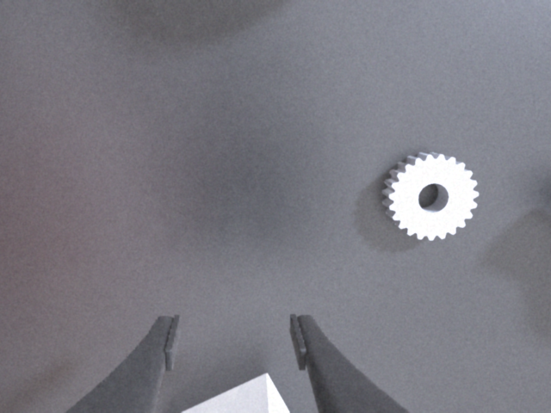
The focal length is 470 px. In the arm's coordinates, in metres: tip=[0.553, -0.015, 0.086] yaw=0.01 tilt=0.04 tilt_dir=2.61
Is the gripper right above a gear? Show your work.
Gear: at (447, 200)
Spot straight below the gripper: (238, 276)
Gap right in the image ~ 0.069 m
Gap up in the image ~ 0.029 m
Image right, in the arm's axes = (cos(yaw), sin(yaw)) = (cos(0.01), sin(0.01)) = (1.000, 0.010)
Image up, in the arm's axes = (-sin(yaw), cos(yaw)) = (-0.010, 1.000)
Move = gap right * image right + gap up * image up = 0.069 * (1.000, 0.010) + 0.029 * (-0.010, 1.000) = (0.069, 0.030) m
Target = tip + move = (0.553, -0.015) + (0.069, 0.030) = (0.622, 0.015) m
Distance to move = sqrt(0.069**2 + 0.030**2) = 0.075 m
Lined up (within 0.02 m)? 0.075 >= 0.02, so no
